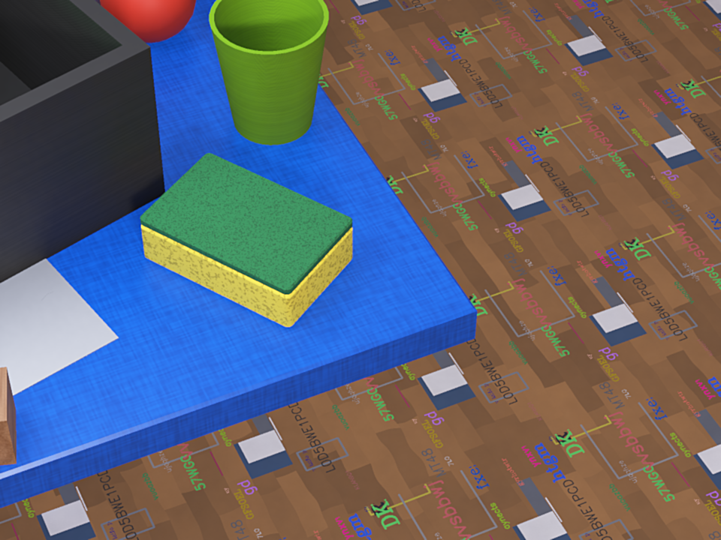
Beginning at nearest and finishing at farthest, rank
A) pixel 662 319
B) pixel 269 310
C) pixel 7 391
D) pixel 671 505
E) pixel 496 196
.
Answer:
pixel 7 391, pixel 269 310, pixel 671 505, pixel 662 319, pixel 496 196

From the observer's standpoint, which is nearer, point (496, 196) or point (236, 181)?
point (236, 181)

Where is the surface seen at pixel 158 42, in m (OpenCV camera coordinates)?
(-0.141, -0.159, 1.207)

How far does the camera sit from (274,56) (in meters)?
1.067

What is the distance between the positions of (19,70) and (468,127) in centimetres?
97.8

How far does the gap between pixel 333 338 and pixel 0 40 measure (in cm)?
33.4

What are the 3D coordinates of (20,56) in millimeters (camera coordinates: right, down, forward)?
(-226, -142, 1153)

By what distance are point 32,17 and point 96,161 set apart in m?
0.125

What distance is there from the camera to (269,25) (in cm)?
113.4

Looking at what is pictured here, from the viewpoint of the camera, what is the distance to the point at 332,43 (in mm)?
2182

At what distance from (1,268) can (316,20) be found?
0.256m

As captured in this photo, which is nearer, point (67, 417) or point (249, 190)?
point (67, 417)

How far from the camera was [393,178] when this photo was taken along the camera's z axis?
2.013m

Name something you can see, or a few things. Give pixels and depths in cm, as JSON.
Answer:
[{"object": "sponge", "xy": [248, 238], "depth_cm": 102.7}]

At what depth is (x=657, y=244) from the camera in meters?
1.943

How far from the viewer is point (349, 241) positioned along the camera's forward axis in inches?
41.21

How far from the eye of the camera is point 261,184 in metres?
1.059

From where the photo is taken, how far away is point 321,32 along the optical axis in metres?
1.080
